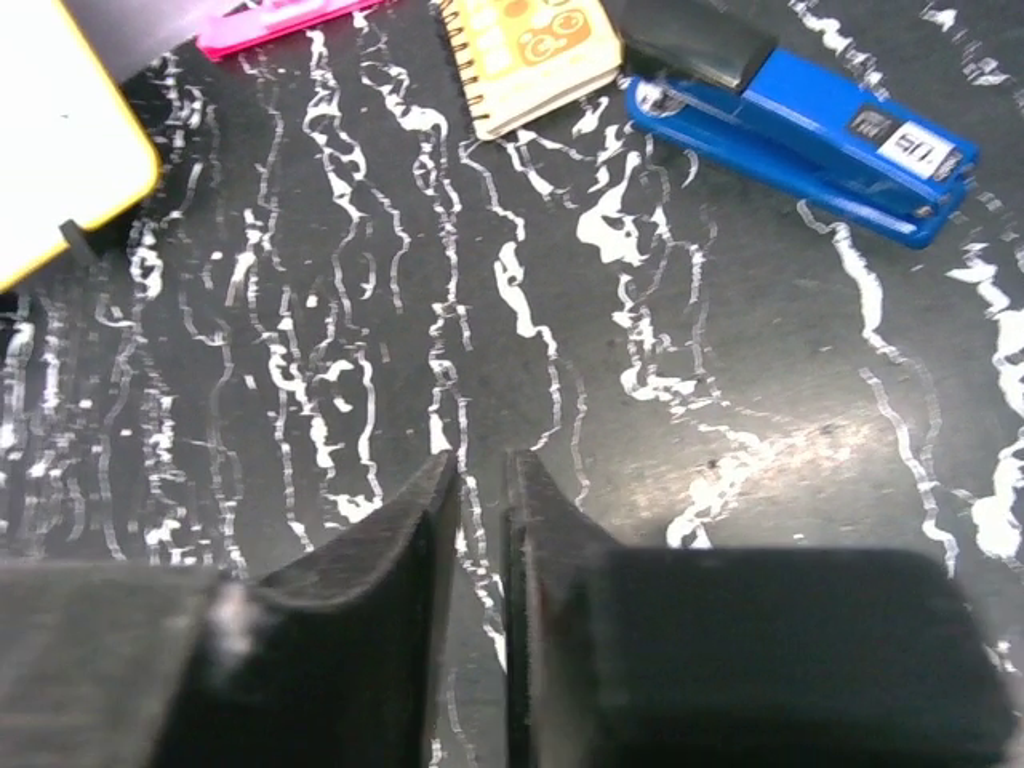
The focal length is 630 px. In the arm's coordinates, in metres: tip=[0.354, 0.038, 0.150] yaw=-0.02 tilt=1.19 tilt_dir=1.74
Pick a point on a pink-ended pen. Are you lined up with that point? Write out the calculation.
Pink-ended pen: pixel (226, 36)
Going straight down, the gripper lands at: (618, 507)
Offset right in the picture ~ -0.251 m
Offset up in the picture ~ 0.326 m
Picture right, in the arm's axes = (cos(yaw), sin(yaw)) = (cos(-0.02), sin(-0.02)) = (1.000, -0.020)
Picture up, in the arm's axes = (-sin(yaw), cos(yaw)) = (0.020, 1.000)
Move = offset right * picture right + offset up * picture up = -0.251 * (1.000, -0.020) + 0.326 * (0.020, 1.000) = (-0.244, 0.331) m
New position = tip + move = (0.354, 0.038) + (-0.244, 0.331) = (0.110, 0.369) m
Distance to move = sqrt((-0.244)**2 + 0.331**2) = 0.411 m
Lined up (within 0.02 m)? 0.411 >= 0.02, so no
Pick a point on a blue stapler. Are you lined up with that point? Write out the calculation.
Blue stapler: pixel (716, 88)
Going straight down, the gripper lands at: (618, 507)
Offset right in the picture ~ 0.059 m
Offset up in the picture ~ 0.153 m
Picture right, in the arm's axes = (cos(yaw), sin(yaw)) = (cos(-0.02), sin(-0.02)) = (1.000, -0.020)
Picture up, in the arm's axes = (-sin(yaw), cos(yaw)) = (0.020, 1.000)
Move = offset right * picture right + offset up * picture up = 0.059 * (1.000, -0.020) + 0.153 * (0.020, 1.000) = (0.062, 0.152) m
New position = tip + move = (0.354, 0.038) + (0.062, 0.152) = (0.416, 0.190) m
Distance to move = sqrt(0.062**2 + 0.152**2) = 0.164 m
Lined up (within 0.02 m)? 0.164 >= 0.02, so no
